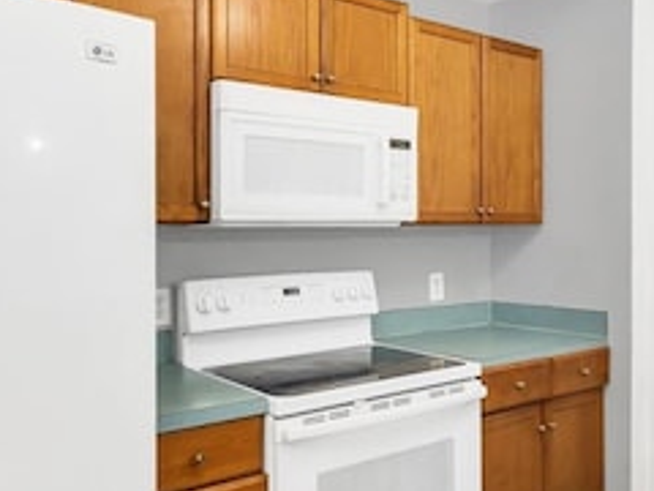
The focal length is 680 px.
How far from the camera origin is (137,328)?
4.78 feet

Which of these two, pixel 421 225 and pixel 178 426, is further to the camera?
pixel 421 225

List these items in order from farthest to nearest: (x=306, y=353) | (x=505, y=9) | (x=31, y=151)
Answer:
(x=505, y=9)
(x=306, y=353)
(x=31, y=151)

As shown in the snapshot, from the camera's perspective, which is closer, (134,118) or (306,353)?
(134,118)

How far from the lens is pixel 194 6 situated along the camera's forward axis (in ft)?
6.92

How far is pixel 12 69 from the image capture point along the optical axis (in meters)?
1.29

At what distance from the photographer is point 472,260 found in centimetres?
320

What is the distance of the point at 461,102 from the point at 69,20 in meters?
1.75

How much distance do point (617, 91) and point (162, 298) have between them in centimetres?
193

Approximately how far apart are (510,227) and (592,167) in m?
0.51

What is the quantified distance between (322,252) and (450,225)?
553mm

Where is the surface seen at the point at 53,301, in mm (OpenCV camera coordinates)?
(-501, 103, 1340)

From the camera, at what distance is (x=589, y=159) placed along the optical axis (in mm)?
2760

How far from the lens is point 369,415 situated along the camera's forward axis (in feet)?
6.45

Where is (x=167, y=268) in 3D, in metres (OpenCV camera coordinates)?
(-0.53, 0.08, 2.40)

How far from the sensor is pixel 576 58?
2.84 meters

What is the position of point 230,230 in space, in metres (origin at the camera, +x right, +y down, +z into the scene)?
(-0.33, -0.06, 2.51)

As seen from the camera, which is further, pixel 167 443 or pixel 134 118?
pixel 167 443

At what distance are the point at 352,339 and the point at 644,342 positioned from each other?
1.18m

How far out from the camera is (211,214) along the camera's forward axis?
2.13 meters

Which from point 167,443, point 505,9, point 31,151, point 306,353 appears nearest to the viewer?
point 31,151

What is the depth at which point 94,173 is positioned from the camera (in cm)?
138

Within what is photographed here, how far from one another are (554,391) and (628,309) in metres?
0.46
